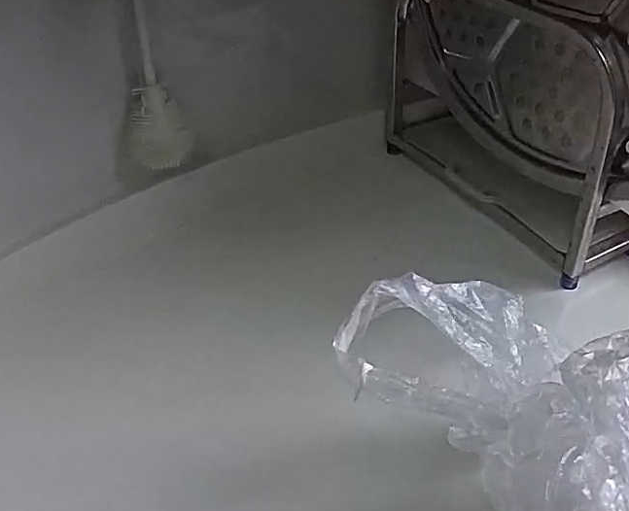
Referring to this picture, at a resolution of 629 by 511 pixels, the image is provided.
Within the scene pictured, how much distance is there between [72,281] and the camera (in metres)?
0.424

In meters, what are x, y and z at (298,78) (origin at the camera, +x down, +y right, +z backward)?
(-0.139, -0.017, -0.454)

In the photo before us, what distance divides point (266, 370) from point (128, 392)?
0.085 meters

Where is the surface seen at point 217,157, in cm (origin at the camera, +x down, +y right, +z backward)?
(-7.7, -7.7, -45.7)

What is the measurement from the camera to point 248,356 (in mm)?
348

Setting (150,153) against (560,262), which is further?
(150,153)

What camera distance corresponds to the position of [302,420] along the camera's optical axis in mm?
307

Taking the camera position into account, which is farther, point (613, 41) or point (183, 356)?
point (183, 356)

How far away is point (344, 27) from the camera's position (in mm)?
445

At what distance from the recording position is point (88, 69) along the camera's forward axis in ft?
1.220

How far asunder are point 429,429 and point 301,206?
221mm

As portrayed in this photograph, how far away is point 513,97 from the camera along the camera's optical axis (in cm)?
37.6

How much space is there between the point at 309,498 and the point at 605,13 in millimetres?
309

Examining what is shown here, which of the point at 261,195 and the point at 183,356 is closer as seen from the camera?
the point at 183,356

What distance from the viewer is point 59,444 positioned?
1.030 ft

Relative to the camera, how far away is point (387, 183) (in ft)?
1.570

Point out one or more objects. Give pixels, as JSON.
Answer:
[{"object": "crumpled clear plastic bag", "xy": [592, 494]}]

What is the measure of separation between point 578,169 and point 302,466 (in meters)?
0.239
